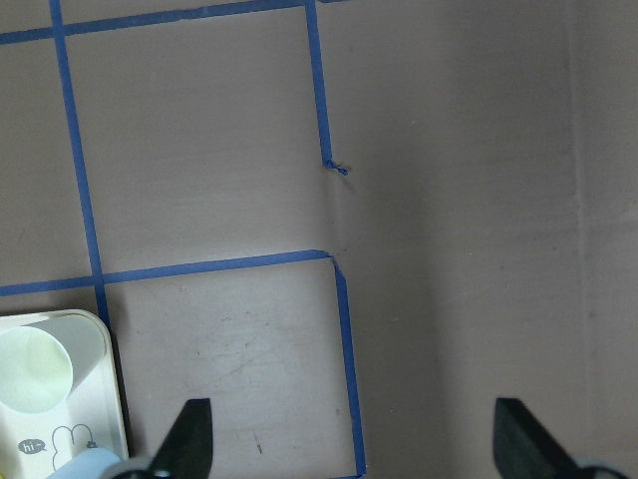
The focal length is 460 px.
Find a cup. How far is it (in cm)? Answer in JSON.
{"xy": [47, 356], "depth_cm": 46.5}
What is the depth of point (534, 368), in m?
0.47
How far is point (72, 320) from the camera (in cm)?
43.1
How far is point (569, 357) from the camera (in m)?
0.46
